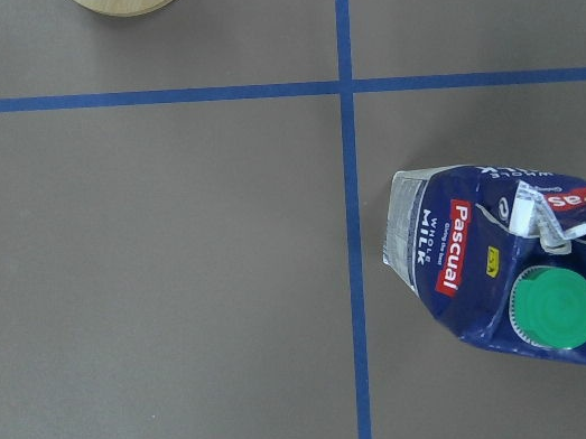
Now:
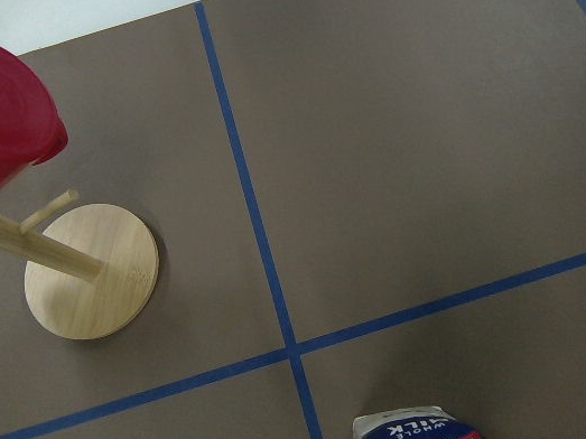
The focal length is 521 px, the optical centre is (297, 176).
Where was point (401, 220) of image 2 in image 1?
out of view
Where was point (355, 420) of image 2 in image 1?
[397, 173]
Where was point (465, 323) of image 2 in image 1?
[548, 103]
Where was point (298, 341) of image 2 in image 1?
[355, 77]
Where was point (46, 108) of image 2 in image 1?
out of view
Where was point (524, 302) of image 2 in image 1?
out of view
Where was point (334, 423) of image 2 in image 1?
[373, 171]
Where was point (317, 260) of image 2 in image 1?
out of view
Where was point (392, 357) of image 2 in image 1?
[456, 119]
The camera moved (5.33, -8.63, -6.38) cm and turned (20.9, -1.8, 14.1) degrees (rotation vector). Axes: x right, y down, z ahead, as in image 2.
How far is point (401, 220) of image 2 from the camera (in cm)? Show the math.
Match in image 1: out of view, so can't triangulate
Depth by eye ≈ 48.8 cm
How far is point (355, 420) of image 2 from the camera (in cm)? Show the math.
Match in image 1: (397, 173)
Lens distortion: small
Without the rotation = (397, 173) rotated by (-20.9, 1.8, -14.1) degrees = (441, 341)
Shift in x = 441 − 355 = 86 px
Pixels from centre = 441 − 297 = 144 px
Depth = (focal length × move right − pixels from centre × move ahead) ÷ shift = (521 × 5.33 − 144 × (-6.38)) ÷ 86 = (2776.93 − (-918.72)) ÷ 86 = 3695.65 ÷ 86 = 43.0 cm
